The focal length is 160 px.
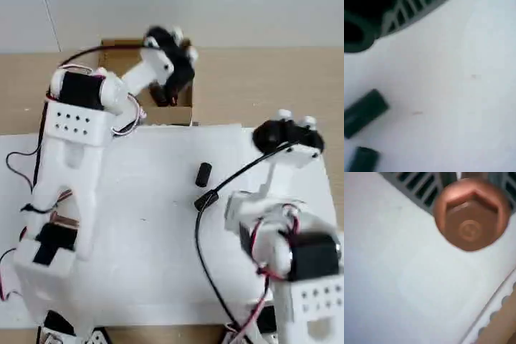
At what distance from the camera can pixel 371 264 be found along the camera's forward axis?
0.894 feet

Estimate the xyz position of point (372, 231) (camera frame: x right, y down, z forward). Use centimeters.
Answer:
(-9.4, -4.3, 26.3)

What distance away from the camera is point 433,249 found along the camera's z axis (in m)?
0.25

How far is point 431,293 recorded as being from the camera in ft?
0.86

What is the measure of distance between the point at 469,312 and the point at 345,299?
0.707 feet

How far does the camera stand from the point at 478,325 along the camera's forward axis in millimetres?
256

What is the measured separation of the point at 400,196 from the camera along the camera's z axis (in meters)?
0.25

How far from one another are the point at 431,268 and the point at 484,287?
3.30 inches

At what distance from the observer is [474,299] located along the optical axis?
254 mm

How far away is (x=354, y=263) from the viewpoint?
0.28 m

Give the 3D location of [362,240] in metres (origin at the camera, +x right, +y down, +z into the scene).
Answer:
(-0.112, -0.028, 0.268)

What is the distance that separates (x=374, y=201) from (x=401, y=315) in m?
0.19

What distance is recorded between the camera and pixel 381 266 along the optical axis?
270 millimetres

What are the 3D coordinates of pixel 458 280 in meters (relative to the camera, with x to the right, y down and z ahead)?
(0.043, 0.035, 0.253)

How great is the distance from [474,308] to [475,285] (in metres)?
0.04

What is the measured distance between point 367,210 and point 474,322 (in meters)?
0.24

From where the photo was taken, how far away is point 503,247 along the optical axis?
0.770ft

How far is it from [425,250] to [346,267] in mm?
144
